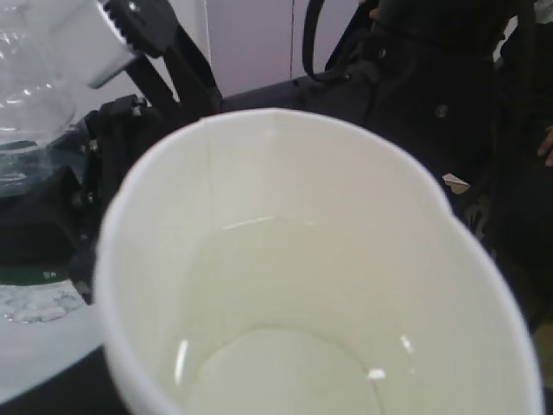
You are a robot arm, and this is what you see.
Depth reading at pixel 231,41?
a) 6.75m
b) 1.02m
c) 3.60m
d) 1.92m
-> d)
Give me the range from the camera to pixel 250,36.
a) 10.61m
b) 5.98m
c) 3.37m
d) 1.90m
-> d)
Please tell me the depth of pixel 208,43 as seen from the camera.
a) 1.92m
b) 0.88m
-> a)
